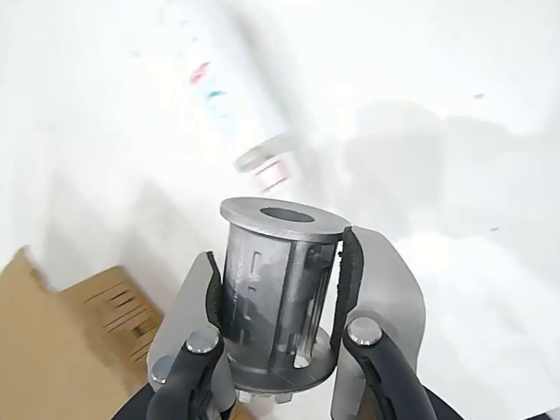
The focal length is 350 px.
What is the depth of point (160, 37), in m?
0.230
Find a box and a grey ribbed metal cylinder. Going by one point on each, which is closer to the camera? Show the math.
Box: at (41, 366), depth ≈ 22.8 cm
Grey ribbed metal cylinder: at (279, 243), depth ≈ 10.4 cm
Depths: 10.4 < 22.8
Closer: grey ribbed metal cylinder
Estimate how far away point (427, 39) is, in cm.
15.5
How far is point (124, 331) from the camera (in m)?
0.331
